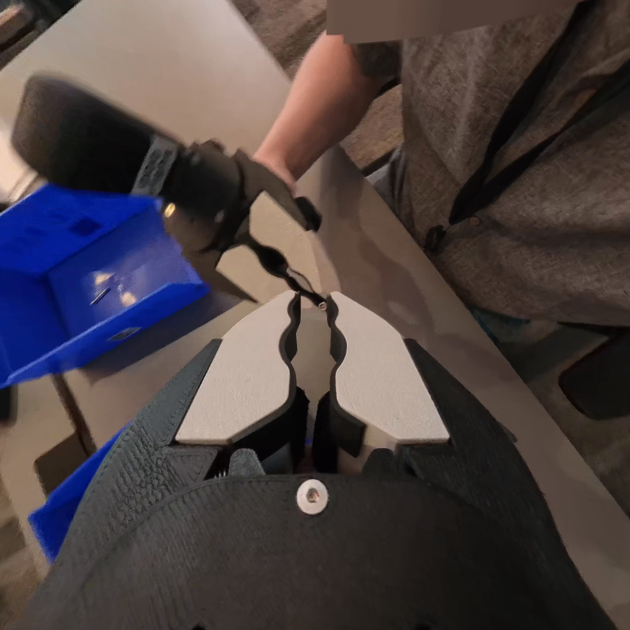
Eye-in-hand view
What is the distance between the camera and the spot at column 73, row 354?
About 36.3cm
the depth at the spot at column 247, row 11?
About 129.6cm
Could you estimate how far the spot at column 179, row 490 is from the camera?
About 5.4cm
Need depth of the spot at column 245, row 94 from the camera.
About 42.8cm
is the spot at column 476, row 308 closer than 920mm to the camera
Yep
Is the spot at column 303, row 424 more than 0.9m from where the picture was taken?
Nope
